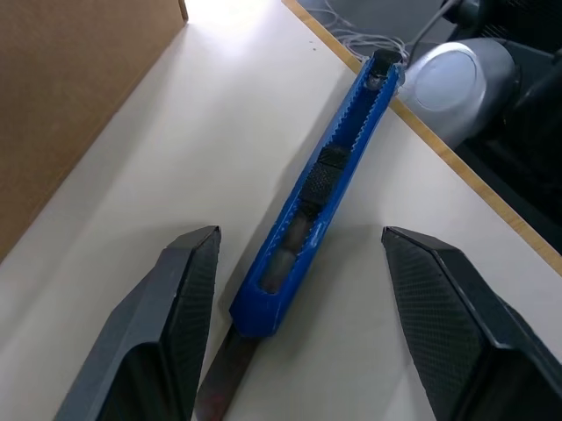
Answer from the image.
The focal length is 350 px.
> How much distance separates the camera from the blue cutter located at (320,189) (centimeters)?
About 10.0 centimeters
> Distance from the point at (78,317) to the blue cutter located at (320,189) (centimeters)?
About 7.8 centimeters
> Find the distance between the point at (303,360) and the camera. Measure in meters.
About 0.092 meters
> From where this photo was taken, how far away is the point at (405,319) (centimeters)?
About 9.2 centimeters
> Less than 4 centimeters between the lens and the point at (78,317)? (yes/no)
No
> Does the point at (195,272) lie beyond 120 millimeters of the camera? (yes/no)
No
